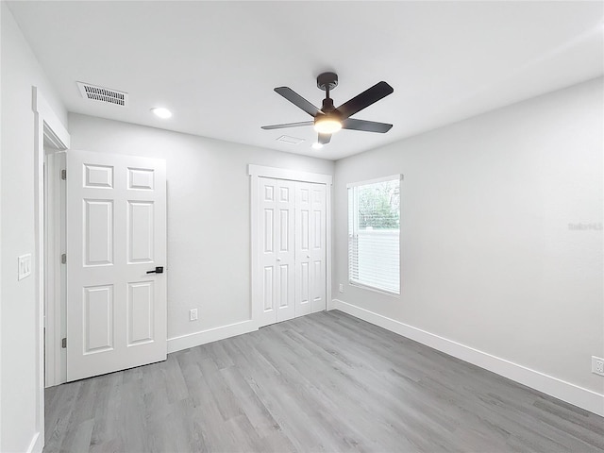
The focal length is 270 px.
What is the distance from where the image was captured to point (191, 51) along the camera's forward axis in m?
1.73

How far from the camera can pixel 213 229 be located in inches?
132

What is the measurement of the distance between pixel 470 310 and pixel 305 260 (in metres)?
2.26

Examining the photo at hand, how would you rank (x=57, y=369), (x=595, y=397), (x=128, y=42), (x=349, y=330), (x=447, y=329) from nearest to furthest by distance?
1. (x=128, y=42)
2. (x=595, y=397)
3. (x=57, y=369)
4. (x=447, y=329)
5. (x=349, y=330)

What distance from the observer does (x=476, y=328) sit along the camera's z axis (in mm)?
2742

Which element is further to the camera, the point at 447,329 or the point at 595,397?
the point at 447,329

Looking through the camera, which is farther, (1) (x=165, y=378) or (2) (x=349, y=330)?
(2) (x=349, y=330)

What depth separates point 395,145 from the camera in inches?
140

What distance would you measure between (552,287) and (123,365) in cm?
401

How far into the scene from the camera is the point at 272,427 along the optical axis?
1.89 metres

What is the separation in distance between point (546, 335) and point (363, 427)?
1.77 m

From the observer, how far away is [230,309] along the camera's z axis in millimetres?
3461

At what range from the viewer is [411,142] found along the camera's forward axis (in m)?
3.36

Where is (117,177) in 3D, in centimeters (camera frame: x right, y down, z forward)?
(-182, -48, 263)

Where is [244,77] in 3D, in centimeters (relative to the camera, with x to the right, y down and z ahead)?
(-43, -113, 203)

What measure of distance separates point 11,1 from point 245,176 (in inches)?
94.6

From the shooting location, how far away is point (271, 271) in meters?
3.85

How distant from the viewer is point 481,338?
8.84ft

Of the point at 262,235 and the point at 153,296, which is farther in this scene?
the point at 262,235

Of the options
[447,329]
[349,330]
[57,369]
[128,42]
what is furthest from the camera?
[349,330]

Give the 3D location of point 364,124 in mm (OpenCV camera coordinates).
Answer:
(506, -825, 2146)

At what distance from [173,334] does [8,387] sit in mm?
1791

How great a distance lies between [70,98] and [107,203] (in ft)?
3.06
